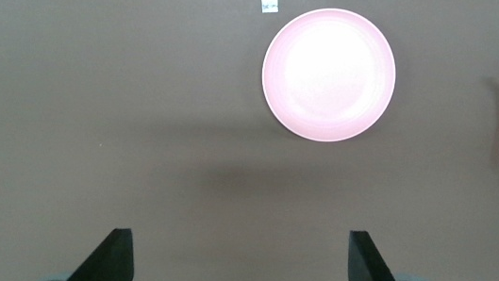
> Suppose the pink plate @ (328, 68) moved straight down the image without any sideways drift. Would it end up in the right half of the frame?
yes
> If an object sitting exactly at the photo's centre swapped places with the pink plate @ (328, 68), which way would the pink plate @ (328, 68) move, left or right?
left
